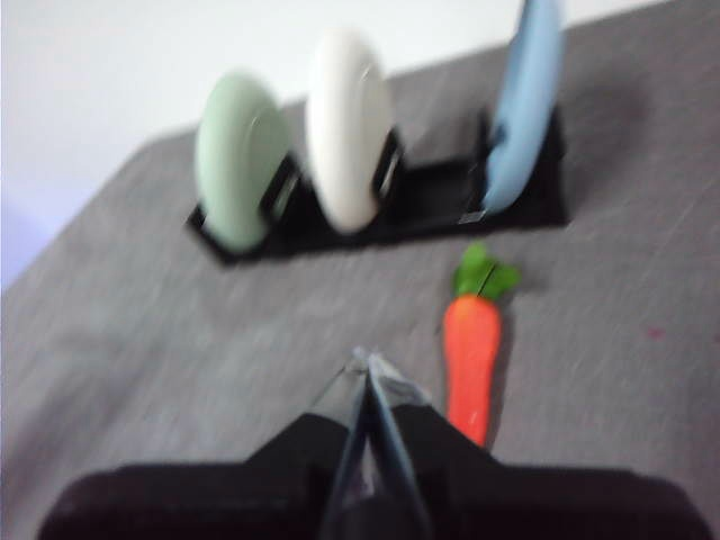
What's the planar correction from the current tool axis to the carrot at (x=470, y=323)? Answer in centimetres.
right 7.6 cm and down 10.2 cm
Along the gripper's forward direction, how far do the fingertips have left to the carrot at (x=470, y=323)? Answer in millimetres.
221 mm
